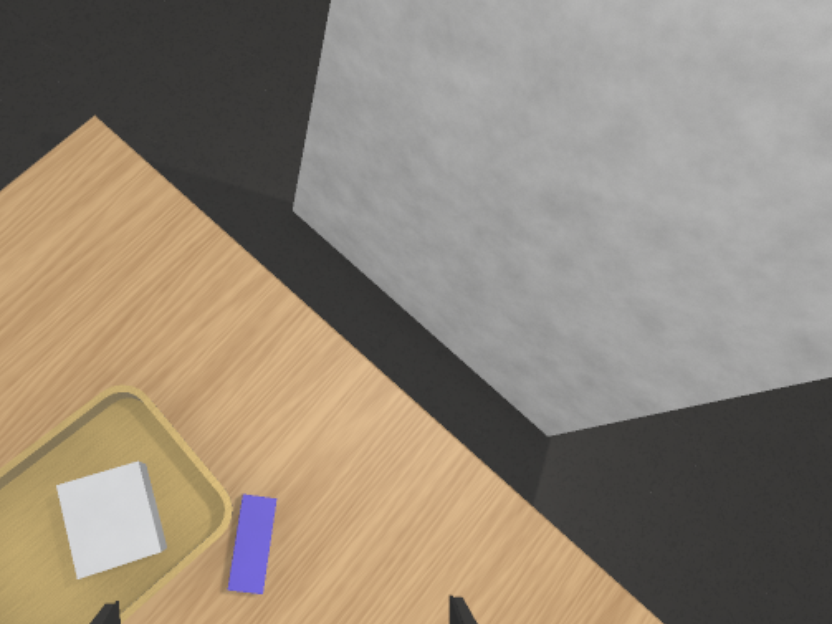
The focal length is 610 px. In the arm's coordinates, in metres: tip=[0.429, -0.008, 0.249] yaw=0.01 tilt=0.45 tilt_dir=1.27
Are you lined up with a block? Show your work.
Block: at (252, 545)
Going straight down, the gripper lands at: (258, 552)
Offset right in the image ≈ -0.004 m
Offset up in the image ≈ 0.005 m
Image right, in the arm's axes = (cos(yaw), sin(yaw)) = (cos(0.01), sin(0.01)) = (1.000, 0.010)
Image up, in the arm's axes = (-sin(yaw), cos(yaw)) = (-0.010, 1.000)
Move = offset right * image right + offset up * image up = -0.004 * (1.000, 0.010) + 0.005 * (-0.010, 1.000) = (-0.004, 0.005) m
New position = tip + move = (0.429, -0.008) + (-0.004, 0.005) = (0.425, -0.003) m
Distance to move = sqrt((-0.004)^2 + 0.005^2) = 0.006 m
Lined up (within 0.02 m)? 0.006 < 0.02, so yes
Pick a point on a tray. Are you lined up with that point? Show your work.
Tray: at (23, 543)
Going straight down, the gripper lands at: (258, 552)
Offset right in the image ≈ -0.162 m
Offset up in the image ≈ 0.010 m
Image right, in the arm's axes = (cos(yaw), sin(yaw)) = (cos(0.01), sin(0.01)) = (1.000, 0.010)
Image up, in the arm's axes = (-sin(yaw), cos(yaw)) = (-0.010, 1.000)
Move = offset right * image right + offset up * image up = -0.162 * (1.000, 0.010) + 0.010 * (-0.010, 1.000) = (-0.162, 0.008) m
New position = tip + move = (0.429, -0.008) + (-0.162, 0.008) = (0.267, 0.000) m
Distance to move = sqrt((-0.162)^2 + 0.008^2) = 0.162 m
Lined up (within 0.02 m)? 0.162 >= 0.02, so no
